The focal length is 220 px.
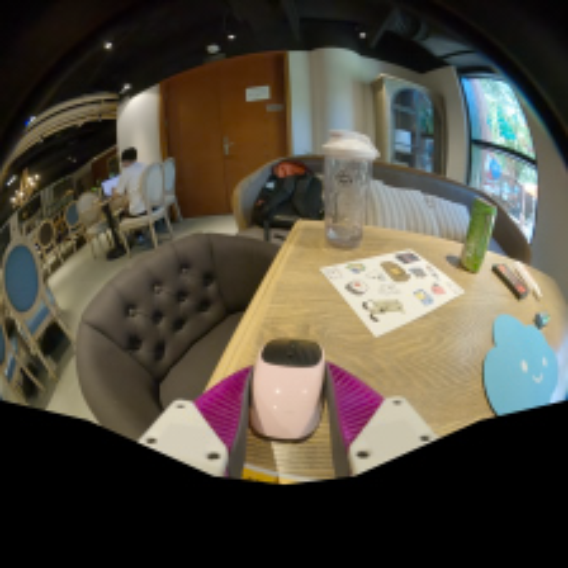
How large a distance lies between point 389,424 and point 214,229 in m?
2.814

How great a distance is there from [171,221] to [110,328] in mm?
3184

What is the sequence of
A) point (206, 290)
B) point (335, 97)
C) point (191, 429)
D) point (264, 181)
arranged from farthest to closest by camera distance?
point (335, 97)
point (264, 181)
point (206, 290)
point (191, 429)

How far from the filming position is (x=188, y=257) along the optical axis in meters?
0.566

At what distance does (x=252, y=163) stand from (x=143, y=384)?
2.911 meters

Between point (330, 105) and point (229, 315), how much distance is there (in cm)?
269.9

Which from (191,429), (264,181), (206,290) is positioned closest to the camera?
(191,429)

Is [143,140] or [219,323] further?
[143,140]

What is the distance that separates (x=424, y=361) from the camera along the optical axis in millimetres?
195

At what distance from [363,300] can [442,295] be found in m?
0.139

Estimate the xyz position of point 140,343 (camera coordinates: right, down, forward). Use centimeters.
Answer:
(-33.6, 14.1, 42.5)

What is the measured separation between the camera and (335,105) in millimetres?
1954

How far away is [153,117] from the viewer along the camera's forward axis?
210.9 centimetres

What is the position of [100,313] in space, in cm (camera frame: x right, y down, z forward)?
(-39.6, 6.4, 34.6)

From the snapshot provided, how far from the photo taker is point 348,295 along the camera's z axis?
0.296m

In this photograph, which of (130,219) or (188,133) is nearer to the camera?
(130,219)

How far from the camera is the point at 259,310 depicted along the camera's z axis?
0.282 meters

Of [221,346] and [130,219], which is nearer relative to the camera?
[221,346]

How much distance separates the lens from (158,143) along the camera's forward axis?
2.370m

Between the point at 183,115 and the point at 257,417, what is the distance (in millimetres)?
3541

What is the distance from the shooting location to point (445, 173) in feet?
6.051

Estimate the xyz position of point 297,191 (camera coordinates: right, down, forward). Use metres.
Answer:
(0.074, -0.509, 1.155)

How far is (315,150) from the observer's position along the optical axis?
7.768 ft
